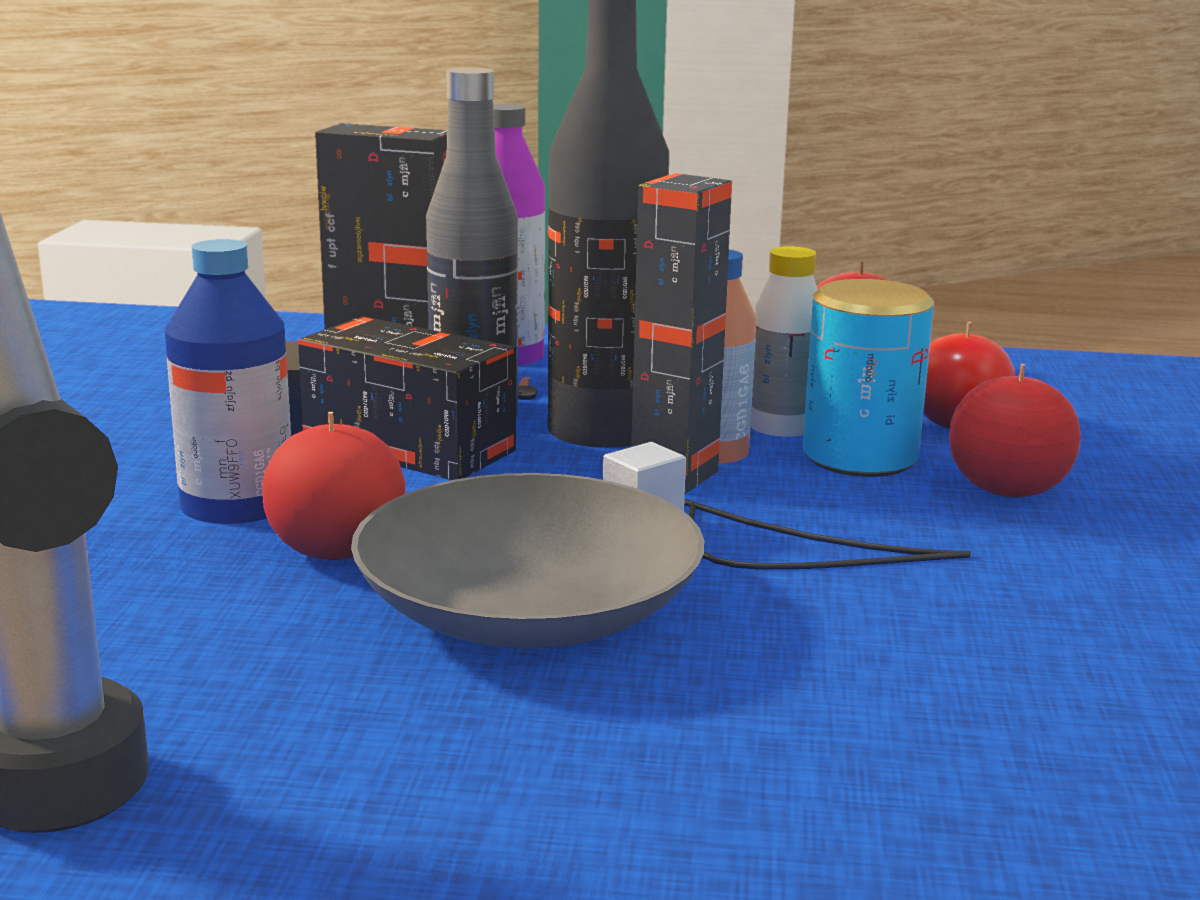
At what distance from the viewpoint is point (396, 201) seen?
105.6 cm

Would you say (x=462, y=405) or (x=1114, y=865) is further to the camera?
(x=462, y=405)

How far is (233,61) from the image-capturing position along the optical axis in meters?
3.169

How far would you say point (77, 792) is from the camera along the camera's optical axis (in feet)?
1.928

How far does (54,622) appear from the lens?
57.7cm

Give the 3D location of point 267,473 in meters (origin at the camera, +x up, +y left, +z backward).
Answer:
(-0.012, 0.176, -0.809)

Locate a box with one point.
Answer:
[414, 392]

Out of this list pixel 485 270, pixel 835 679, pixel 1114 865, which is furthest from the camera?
pixel 485 270

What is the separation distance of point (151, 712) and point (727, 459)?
16.61 inches

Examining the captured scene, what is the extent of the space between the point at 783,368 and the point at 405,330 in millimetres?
248

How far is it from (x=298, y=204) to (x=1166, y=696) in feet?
9.366

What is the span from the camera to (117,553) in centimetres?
83.2

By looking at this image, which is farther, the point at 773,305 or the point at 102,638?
the point at 773,305

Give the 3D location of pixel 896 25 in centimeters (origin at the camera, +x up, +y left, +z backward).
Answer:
(107.8, -75.3, -388.8)

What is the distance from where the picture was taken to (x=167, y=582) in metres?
0.800

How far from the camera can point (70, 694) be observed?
23.23 inches

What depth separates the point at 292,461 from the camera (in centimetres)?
79.8

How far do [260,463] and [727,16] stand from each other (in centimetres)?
207.8
